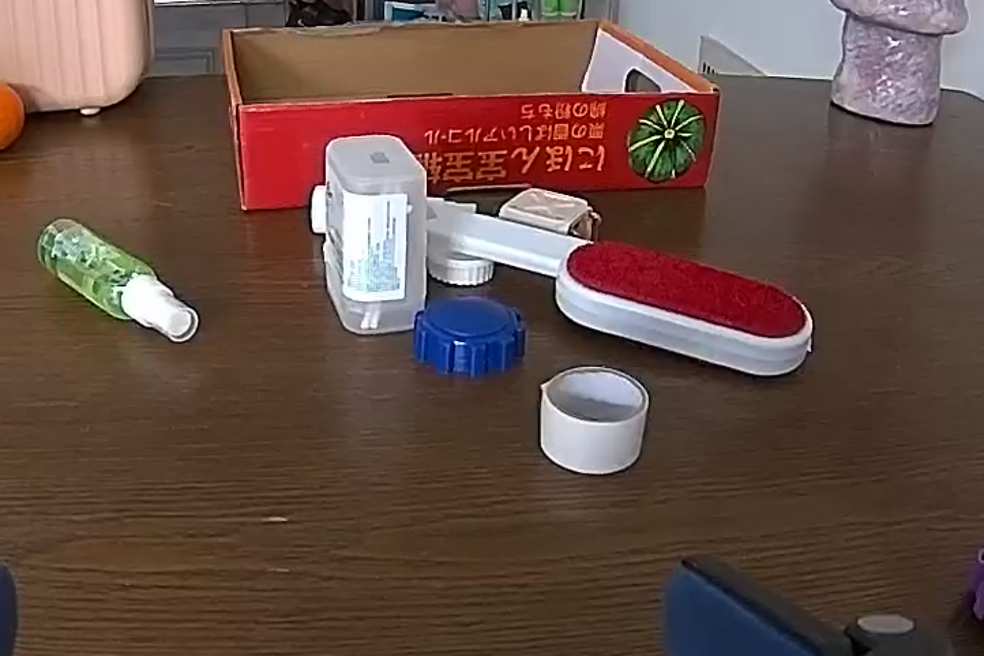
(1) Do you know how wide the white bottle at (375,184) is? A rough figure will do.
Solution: approximately 2 inches
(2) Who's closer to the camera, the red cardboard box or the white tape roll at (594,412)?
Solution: the white tape roll
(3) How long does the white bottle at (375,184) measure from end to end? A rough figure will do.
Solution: approximately 4 inches
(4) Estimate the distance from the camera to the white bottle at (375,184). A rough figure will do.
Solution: approximately 19 inches
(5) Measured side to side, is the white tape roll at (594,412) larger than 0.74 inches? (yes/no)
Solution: yes
